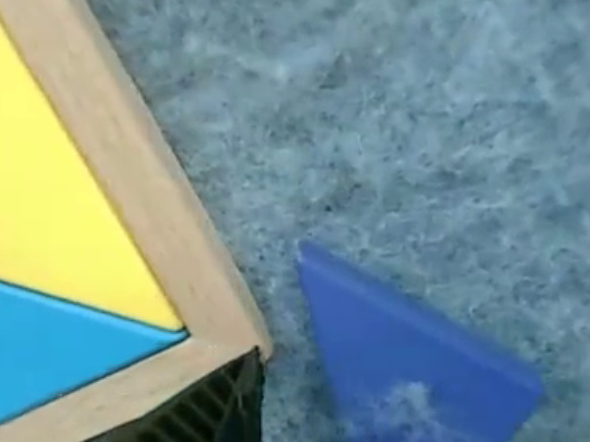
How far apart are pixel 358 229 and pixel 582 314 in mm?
39

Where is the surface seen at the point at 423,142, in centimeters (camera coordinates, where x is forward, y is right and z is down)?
(10.7, 1.9, -1.2)

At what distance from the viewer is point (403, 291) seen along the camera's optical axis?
0.379ft

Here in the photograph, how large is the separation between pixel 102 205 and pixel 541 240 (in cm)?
6.8

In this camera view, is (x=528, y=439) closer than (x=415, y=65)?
No

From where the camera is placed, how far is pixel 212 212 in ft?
0.367

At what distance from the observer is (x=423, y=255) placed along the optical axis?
11.3 cm

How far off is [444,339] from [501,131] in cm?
3.3

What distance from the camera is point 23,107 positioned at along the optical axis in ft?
0.348

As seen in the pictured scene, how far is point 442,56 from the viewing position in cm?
10.2

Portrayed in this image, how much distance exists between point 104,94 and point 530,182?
6.4 centimetres

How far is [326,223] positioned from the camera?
112mm

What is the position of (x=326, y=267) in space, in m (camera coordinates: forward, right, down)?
(0.112, 0.005, 0.007)

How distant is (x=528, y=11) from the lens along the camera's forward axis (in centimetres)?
10.0

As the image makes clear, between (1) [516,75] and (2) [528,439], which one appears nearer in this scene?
(1) [516,75]

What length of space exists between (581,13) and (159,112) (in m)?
0.060

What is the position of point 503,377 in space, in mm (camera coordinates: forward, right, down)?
(115, 34, 25)

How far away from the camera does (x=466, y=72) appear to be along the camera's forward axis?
4.06 inches

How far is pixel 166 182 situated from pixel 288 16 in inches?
1.20

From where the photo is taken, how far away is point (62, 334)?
11.7cm

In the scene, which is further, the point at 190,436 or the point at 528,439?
the point at 528,439
